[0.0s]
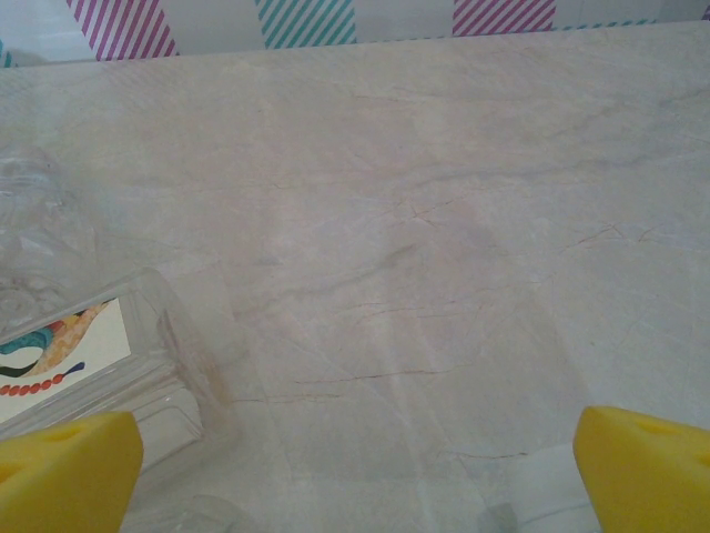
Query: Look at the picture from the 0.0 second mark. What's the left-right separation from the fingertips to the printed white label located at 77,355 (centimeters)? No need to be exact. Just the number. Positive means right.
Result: -8
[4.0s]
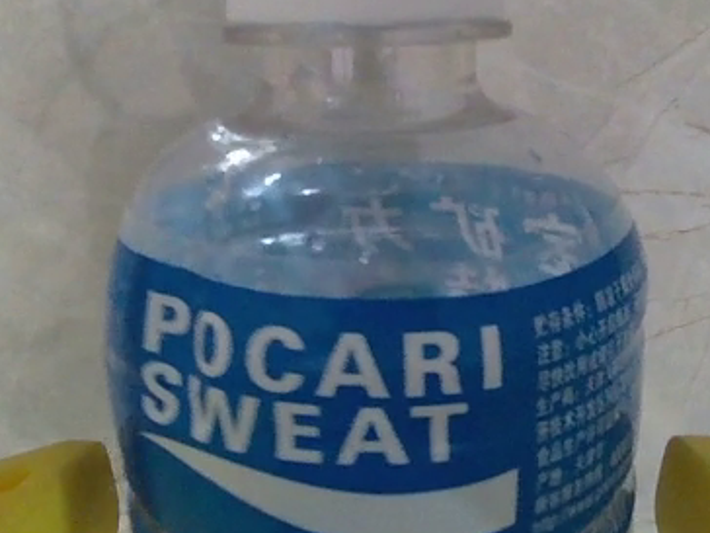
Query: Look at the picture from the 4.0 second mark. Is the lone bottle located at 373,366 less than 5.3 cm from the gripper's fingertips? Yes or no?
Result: yes
